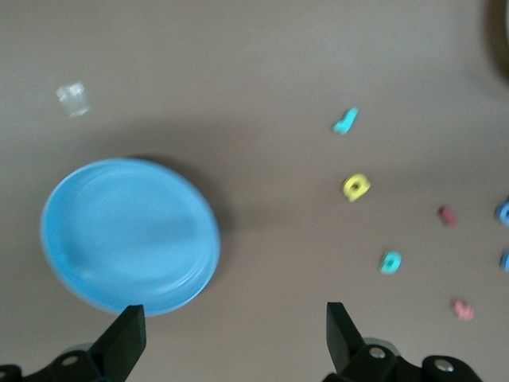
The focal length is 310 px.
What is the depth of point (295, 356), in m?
0.449
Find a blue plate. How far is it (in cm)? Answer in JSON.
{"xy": [130, 232], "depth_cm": 37.0}
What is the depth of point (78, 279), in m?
0.371
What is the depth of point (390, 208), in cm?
37.9
